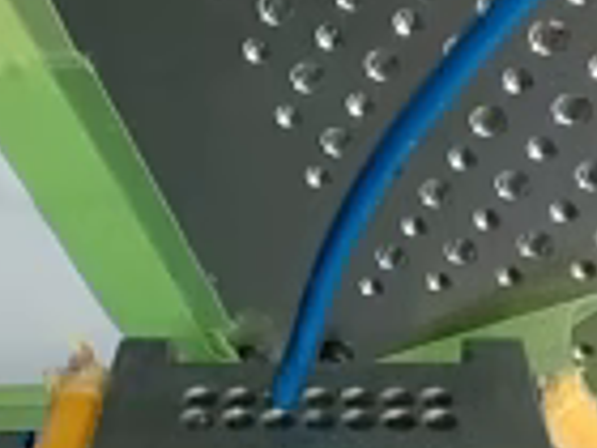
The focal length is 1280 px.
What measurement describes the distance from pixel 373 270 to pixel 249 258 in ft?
0.12

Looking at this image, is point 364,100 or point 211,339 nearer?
point 364,100

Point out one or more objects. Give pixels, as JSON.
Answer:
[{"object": "blue cable", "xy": [492, 32]}]

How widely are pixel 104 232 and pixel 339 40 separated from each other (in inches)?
4.25

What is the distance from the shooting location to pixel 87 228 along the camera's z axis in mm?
377

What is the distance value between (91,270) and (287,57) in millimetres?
115

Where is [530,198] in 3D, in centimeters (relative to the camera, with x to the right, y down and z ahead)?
(5.7, -0.6, 31.7)

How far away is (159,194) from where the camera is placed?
0.36m

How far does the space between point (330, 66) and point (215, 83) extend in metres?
0.03

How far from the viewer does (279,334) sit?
385 mm

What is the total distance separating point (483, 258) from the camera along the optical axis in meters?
0.34

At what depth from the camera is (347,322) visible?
1.216ft

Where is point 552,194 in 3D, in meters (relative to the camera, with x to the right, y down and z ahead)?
(0.062, -0.007, 0.315)

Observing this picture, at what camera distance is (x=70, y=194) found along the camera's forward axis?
36.8cm

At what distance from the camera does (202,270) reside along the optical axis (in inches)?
14.75

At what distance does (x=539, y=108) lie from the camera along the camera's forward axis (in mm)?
299
